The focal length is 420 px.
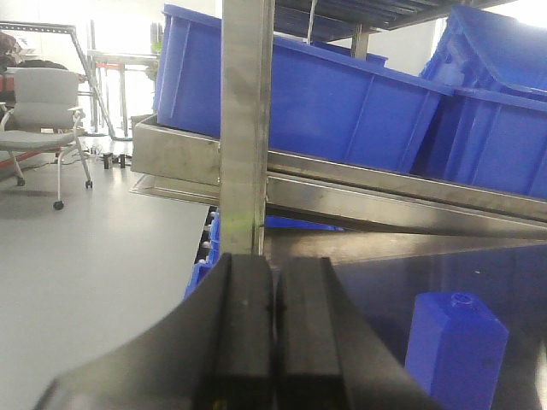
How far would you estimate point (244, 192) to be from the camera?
561 mm

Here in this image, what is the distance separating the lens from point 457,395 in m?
0.25

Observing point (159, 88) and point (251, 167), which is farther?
point (159, 88)

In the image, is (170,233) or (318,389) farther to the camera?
(170,233)

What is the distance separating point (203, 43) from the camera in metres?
0.59

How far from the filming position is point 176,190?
62.0cm

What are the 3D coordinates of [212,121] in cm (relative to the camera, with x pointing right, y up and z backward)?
(-7.6, 10.0, -63.6)

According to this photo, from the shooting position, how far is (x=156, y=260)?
6.430 feet

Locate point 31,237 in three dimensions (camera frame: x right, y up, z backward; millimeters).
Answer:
(-1148, -250, -2113)

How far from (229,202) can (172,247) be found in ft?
5.37

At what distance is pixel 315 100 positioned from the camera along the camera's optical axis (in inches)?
25.83

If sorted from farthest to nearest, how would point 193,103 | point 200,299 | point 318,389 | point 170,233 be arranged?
point 170,233 > point 193,103 > point 200,299 > point 318,389

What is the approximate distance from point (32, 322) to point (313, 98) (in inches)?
53.39

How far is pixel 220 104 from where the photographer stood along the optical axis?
62.8cm

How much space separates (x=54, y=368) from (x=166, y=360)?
1.49 m

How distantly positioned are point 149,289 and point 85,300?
240mm

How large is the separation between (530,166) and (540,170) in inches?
0.75

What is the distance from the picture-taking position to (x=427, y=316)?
0.839 feet

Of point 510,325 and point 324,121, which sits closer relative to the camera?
point 510,325

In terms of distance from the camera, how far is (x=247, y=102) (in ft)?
1.74

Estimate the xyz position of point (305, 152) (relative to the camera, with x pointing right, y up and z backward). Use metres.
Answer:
(0.069, 0.056, -0.677)

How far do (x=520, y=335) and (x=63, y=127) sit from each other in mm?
2780

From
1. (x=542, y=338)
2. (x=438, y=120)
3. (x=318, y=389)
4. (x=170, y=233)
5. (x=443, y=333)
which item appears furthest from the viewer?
(x=170, y=233)
